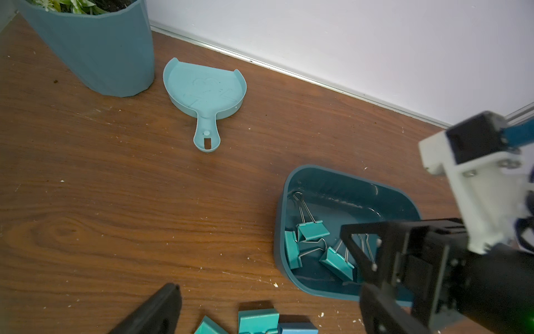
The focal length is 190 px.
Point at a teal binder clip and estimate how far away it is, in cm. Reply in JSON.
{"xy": [338, 265], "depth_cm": 29.6}
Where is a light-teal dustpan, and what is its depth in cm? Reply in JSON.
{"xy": [206, 92], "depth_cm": 34.7}
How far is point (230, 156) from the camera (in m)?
0.326
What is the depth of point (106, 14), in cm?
19.8
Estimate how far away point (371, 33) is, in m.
0.386
